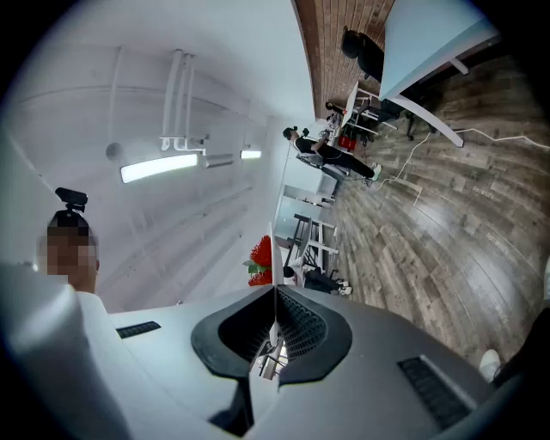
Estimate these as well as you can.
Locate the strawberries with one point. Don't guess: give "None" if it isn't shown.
260,259
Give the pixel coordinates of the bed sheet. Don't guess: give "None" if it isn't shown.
None
